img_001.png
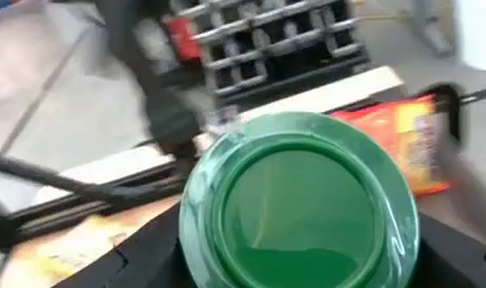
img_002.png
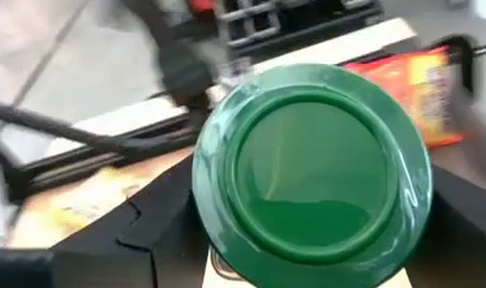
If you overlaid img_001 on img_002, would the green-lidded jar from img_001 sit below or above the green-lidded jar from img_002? Below
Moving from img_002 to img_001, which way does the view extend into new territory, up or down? Up
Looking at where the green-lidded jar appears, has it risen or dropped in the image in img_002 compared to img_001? Risen
